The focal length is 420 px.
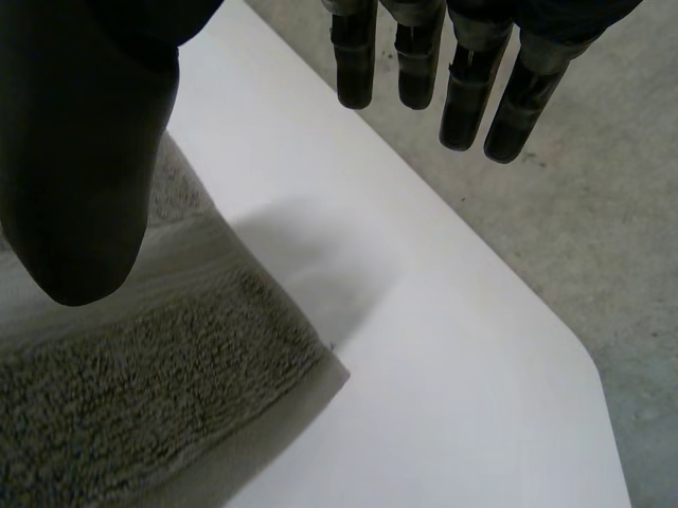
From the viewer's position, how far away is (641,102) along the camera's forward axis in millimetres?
418

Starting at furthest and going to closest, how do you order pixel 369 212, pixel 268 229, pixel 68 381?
pixel 369 212 > pixel 268 229 > pixel 68 381

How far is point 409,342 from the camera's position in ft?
0.894

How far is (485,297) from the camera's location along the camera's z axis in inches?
16.08

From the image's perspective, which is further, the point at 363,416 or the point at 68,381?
the point at 363,416

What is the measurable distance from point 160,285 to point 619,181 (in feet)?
1.564

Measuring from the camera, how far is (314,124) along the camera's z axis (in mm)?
421

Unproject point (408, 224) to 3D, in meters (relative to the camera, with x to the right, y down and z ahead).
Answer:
(0.070, -0.025, 0.402)

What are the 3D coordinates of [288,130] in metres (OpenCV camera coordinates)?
(-0.042, -0.107, 0.373)

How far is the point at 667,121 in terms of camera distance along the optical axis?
1.361ft

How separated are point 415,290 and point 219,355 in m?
0.184

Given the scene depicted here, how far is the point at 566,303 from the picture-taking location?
0.515 m

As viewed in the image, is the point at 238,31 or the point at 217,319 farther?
the point at 238,31

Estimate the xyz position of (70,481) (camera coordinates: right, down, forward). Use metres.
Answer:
(-0.077, 0.068, 0.121)

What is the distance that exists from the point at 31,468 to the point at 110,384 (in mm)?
31

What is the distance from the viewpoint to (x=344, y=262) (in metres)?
0.285

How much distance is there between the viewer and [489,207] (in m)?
0.514

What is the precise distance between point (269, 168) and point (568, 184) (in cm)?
35.3

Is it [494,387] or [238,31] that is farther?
[238,31]

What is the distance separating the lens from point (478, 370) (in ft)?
1.001

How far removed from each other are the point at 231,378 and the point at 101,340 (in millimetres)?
52

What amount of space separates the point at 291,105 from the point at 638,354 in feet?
1.634

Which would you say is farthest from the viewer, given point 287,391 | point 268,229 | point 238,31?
point 238,31
